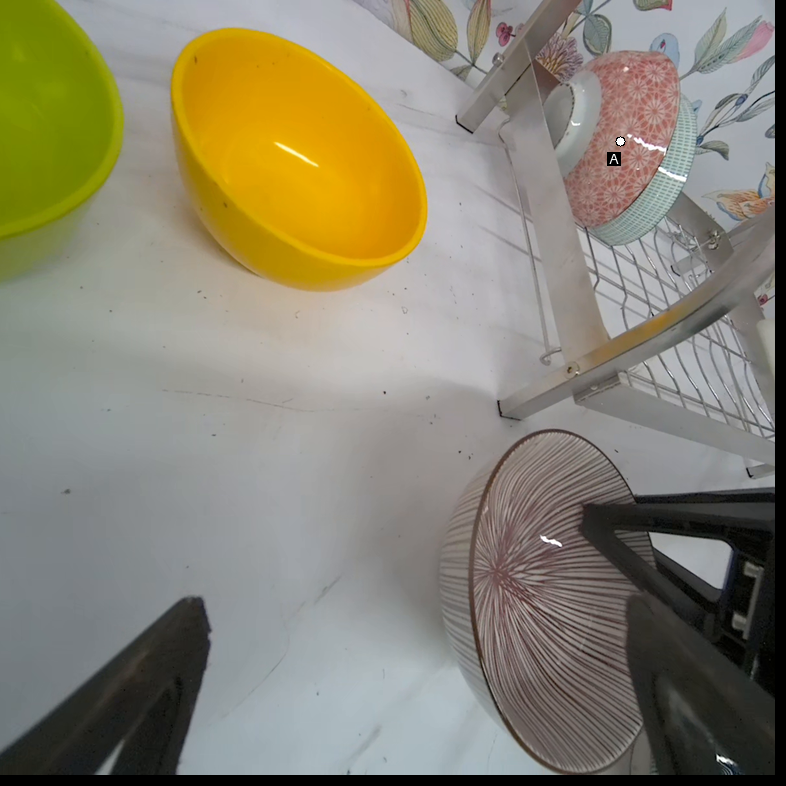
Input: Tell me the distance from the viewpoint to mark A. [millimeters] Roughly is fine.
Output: About 292 mm.
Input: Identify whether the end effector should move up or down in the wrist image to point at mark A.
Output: Up.
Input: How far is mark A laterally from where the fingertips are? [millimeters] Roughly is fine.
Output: Right by 139 mm.
